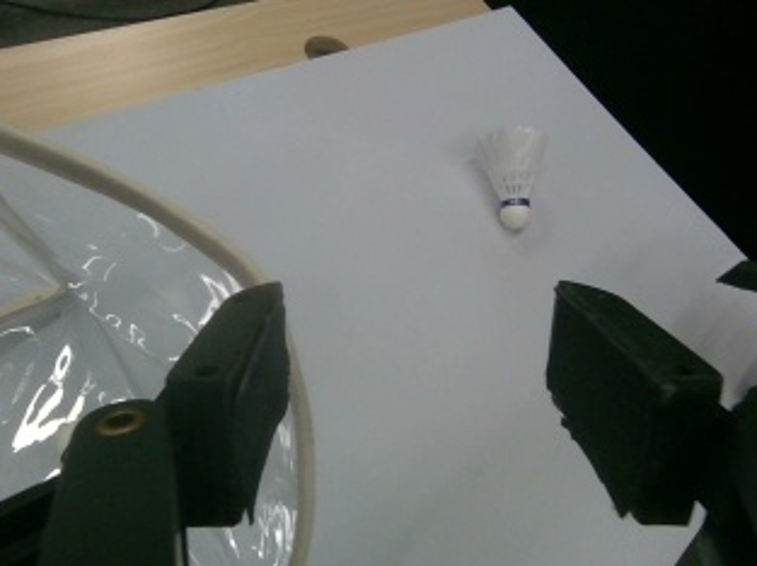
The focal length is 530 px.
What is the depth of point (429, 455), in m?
0.350
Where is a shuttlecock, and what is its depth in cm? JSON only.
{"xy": [511, 148], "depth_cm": 43.9}
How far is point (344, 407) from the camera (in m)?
0.346
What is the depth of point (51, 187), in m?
0.346
